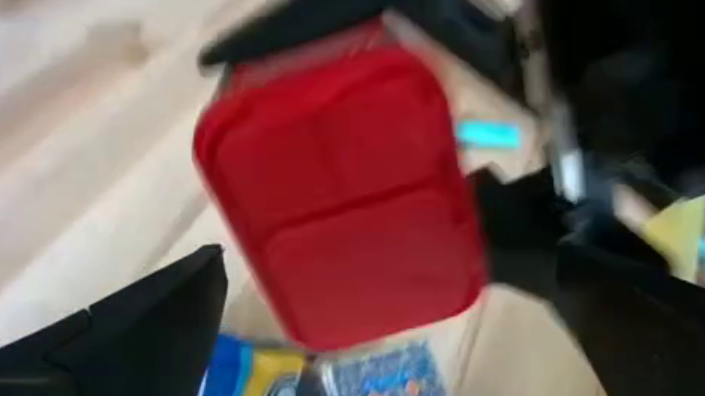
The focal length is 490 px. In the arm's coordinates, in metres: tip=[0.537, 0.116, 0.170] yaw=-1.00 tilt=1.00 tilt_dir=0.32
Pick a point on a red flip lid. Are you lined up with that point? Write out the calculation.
Red flip lid: pixel (326, 158)
Spot straight below the gripper: (405, 272)
Gap right in the image ≈ -0.026 m
Gap up in the image ≈ 0.010 m
Image right, in the arm's axes = (cos(yaw), sin(yaw)) = (cos(-1.00), sin(-1.00)) = (0.540, -0.841)
Image up, in the arm's axes = (-sin(yaw), cos(yaw)) = (0.841, 0.540)
Move = gap right × image right + gap up × image up = -0.026 × (0.540, -0.841) + 0.010 × (0.841, 0.540) = (-0.006, 0.027) m
Goal = tip + move = (0.537, 0.116) + (-0.006, 0.027) = (0.531, 0.143) m
Length of the move = √((-0.006)² + 0.027²) = 0.028 m
Lined up (within 0.02 m)? 0.028 ≥ 0.02, so no
